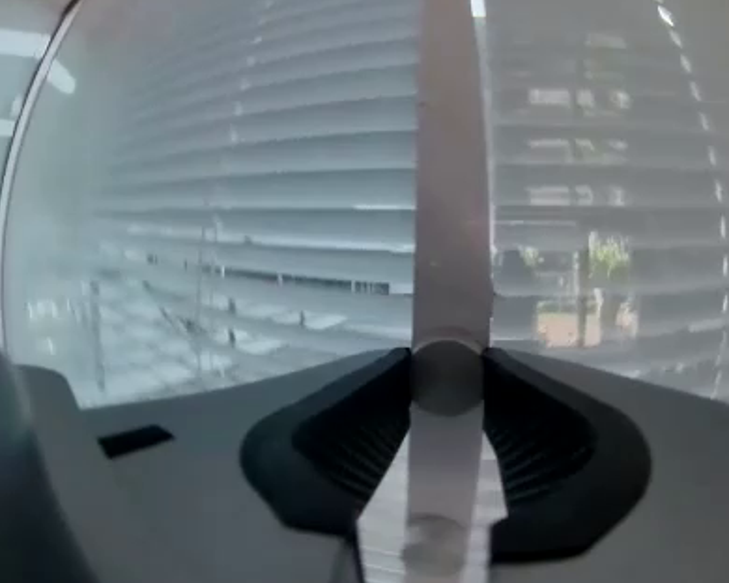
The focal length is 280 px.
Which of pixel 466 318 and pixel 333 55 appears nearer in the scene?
pixel 466 318

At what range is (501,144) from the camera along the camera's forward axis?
12.5cm

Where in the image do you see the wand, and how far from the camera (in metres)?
(447,245), 0.108 metres

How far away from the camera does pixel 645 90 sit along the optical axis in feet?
0.283

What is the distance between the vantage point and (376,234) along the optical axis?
0.155 m

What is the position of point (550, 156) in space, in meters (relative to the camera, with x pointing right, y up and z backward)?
(0.099, 0.071, -0.117)

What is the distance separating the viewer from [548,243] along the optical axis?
126mm

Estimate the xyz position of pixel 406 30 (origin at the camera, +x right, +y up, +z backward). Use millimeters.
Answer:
(18, 168, -134)

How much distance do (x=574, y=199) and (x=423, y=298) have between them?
10.0cm

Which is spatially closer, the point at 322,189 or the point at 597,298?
the point at 597,298

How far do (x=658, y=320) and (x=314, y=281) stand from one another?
202 millimetres

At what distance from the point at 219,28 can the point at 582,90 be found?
32.3 centimetres

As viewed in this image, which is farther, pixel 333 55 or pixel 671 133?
pixel 333 55

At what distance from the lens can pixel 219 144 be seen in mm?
196

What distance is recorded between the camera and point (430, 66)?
101 mm

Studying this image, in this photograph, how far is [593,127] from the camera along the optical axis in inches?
4.14

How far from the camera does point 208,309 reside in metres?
0.207

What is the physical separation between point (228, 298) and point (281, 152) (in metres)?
0.104
